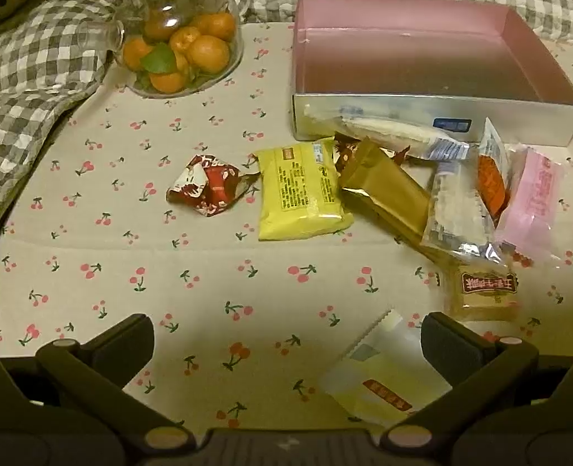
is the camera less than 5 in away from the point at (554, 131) no
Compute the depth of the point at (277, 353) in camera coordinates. Around 231 mm.
